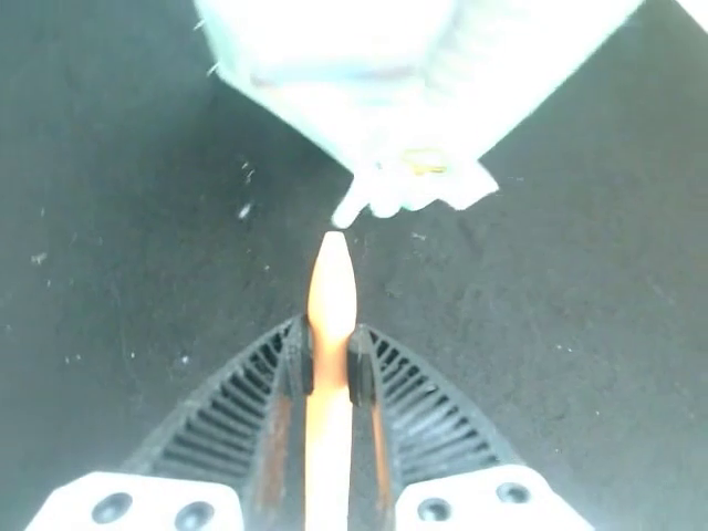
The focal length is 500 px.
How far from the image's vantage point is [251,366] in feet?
0.385

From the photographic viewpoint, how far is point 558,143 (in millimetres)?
298

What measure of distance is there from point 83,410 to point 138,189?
0.100 m

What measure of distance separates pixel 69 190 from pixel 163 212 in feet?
0.135

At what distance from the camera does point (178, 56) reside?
0.829 ft

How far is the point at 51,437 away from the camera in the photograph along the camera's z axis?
20.6 centimetres

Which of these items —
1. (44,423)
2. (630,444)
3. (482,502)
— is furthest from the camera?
(630,444)

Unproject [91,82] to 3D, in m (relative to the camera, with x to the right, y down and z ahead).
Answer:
(-0.131, -0.088, 0.239)

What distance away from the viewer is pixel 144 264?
22.9 centimetres

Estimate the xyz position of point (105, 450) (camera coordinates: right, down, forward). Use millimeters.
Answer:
(-109, 77, 209)

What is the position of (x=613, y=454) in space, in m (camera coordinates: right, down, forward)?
(0.130, 0.099, 0.264)

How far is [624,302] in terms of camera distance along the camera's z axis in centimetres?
28.7

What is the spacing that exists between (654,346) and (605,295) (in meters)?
0.041

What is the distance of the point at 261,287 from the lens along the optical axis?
0.239 meters

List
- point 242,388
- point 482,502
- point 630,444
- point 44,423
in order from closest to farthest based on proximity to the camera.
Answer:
point 482,502
point 242,388
point 44,423
point 630,444

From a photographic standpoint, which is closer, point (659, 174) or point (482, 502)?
point (482, 502)

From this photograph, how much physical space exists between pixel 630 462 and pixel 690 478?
4.0 cm

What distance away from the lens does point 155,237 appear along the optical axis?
232 millimetres

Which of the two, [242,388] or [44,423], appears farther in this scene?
[44,423]

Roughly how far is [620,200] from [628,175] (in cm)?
1.9

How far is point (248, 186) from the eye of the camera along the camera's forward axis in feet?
0.813

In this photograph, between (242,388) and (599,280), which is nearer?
(242,388)

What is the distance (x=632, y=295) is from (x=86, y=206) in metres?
0.290
